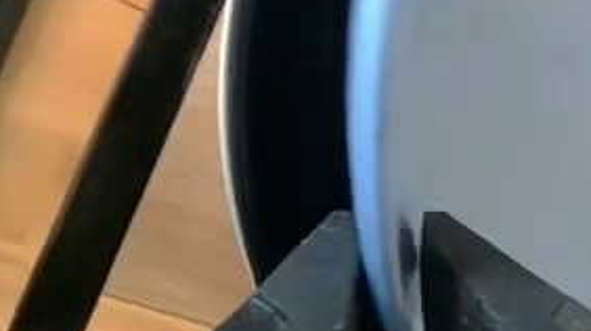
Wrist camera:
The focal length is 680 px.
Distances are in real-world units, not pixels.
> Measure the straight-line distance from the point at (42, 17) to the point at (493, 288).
24.2 cm
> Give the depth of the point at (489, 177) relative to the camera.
10.4 cm
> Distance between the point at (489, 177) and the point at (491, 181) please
0.1 cm
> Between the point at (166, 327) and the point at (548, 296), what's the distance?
24.4 cm
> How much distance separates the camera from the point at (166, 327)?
29.8 cm
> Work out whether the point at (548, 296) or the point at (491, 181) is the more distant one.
The point at (491, 181)
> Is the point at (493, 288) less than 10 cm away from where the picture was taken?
Yes
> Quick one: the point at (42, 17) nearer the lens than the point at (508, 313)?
No
